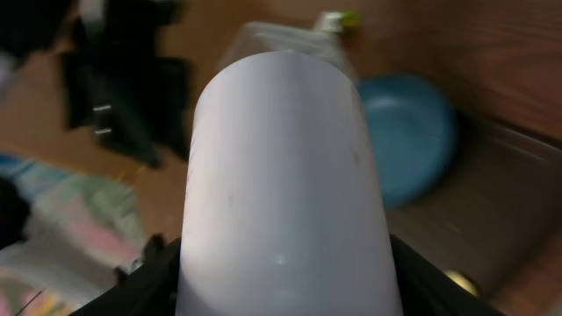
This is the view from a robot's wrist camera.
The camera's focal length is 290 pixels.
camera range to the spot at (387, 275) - 7 cm.
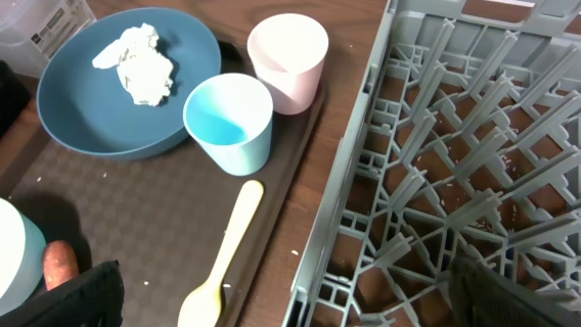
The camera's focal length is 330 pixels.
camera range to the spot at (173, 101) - 39 cm.
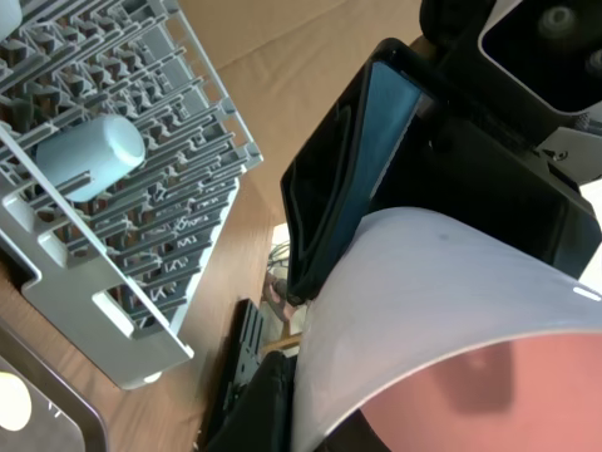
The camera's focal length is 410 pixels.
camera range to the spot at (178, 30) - 76 cm.
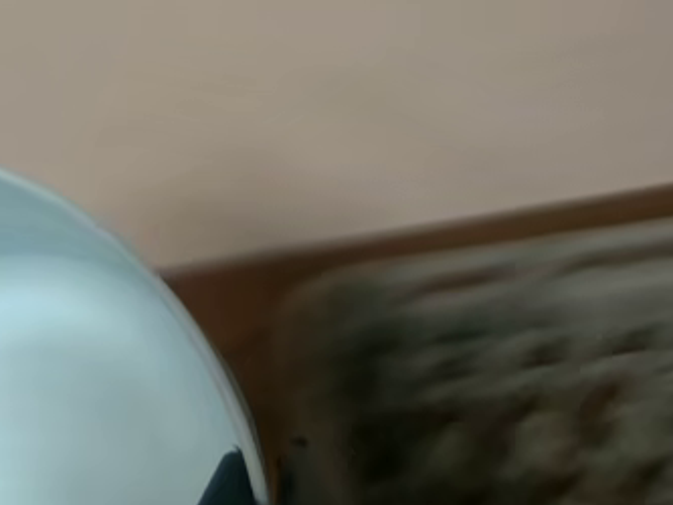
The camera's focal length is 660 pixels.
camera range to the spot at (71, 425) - 13 cm.
